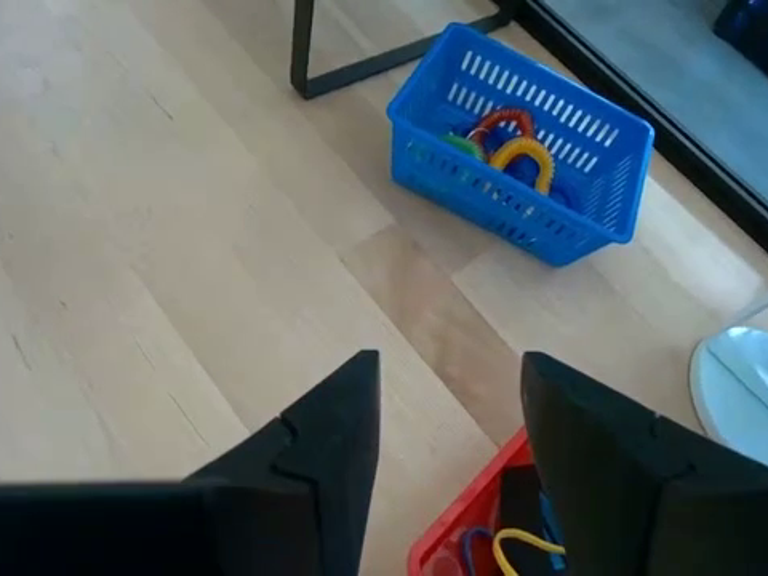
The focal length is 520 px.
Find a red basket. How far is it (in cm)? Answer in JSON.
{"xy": [452, 527], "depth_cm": 20.5}
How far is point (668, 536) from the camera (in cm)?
5.9
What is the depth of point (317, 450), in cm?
6.4
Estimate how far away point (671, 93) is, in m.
2.05
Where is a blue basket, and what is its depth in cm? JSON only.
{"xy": [472, 77], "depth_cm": 35.9}
